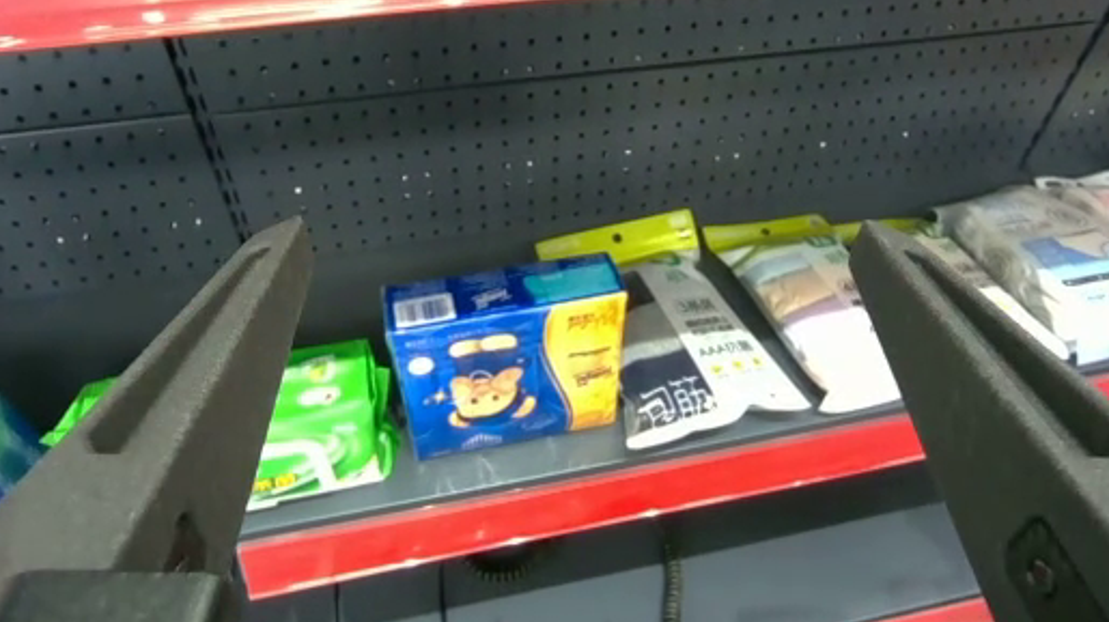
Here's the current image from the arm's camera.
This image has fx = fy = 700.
Input: How long would a straight line from the blue box to the green wipes pack be? Give it in meters.
Output: 0.142
Input: depth of the green wipes pack
Give it in meters.
Output: 0.463
Input: Before the grasp: does the blue box fit within a 0.4 meters grip aperture?
Output: yes
